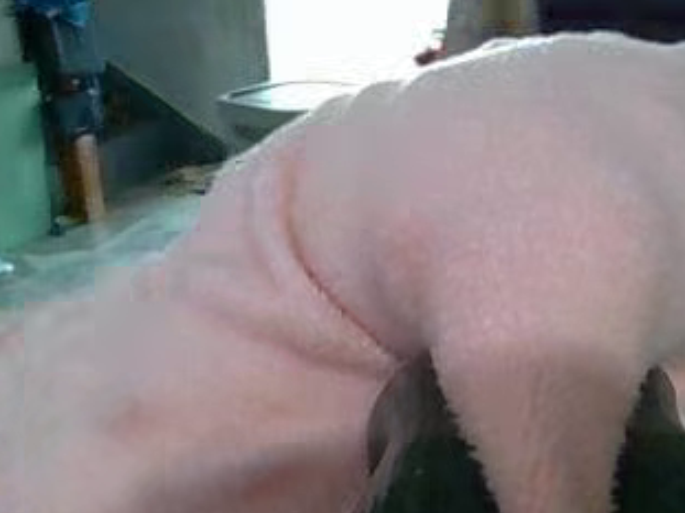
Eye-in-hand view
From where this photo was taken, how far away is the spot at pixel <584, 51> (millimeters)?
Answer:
104 millimeters
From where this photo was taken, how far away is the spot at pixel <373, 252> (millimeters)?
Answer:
95 millimeters
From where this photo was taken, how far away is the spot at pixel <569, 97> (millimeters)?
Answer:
91 millimeters
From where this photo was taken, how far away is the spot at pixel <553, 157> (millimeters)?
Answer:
84 millimeters
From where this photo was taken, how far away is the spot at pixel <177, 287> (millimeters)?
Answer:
122 millimeters
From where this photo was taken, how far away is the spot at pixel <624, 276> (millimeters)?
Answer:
76 millimeters
